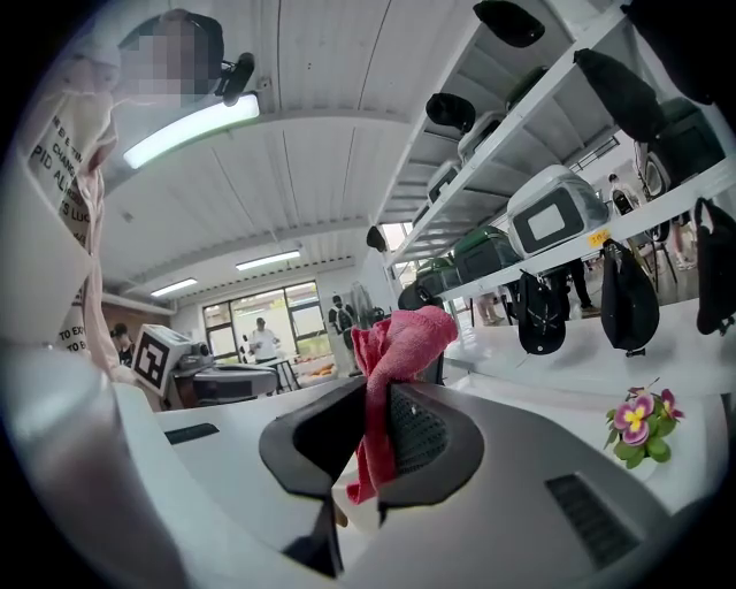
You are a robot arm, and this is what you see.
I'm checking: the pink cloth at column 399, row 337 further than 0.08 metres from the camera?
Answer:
Yep
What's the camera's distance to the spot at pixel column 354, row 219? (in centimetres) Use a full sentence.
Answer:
The distance between the lens and the spot at pixel column 354, row 219 is 313.1 centimetres.
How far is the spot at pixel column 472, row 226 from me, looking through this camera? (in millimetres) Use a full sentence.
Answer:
The spot at pixel column 472, row 226 lies at roughly 1152 millimetres from the camera.
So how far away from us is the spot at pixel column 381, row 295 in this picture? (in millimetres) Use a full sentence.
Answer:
From the viewpoint of this photo, the spot at pixel column 381, row 295 is 4916 millimetres away.
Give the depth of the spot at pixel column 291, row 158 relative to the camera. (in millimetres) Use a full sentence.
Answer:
The camera sees the spot at pixel column 291, row 158 at a depth of 1531 millimetres.
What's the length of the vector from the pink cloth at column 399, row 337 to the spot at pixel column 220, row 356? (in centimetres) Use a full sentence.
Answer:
The pink cloth at column 399, row 337 and the spot at pixel column 220, row 356 are 546.6 centimetres apart.
